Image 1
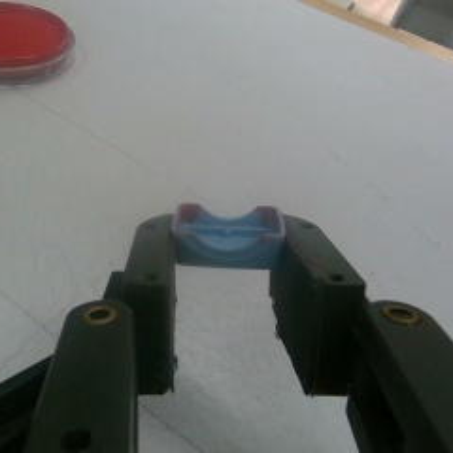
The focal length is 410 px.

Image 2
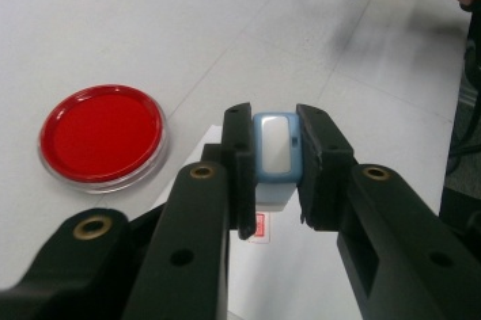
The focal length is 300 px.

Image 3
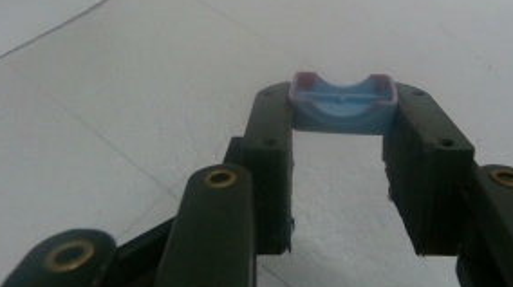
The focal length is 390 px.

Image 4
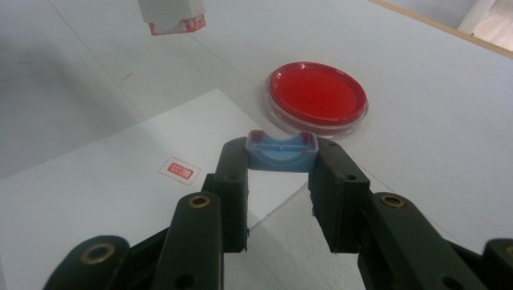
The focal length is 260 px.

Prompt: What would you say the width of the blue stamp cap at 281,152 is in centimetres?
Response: About 1.1 cm

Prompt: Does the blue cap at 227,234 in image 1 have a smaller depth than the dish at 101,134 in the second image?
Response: Yes

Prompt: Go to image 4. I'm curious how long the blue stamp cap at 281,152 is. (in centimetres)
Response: About 2.2 cm

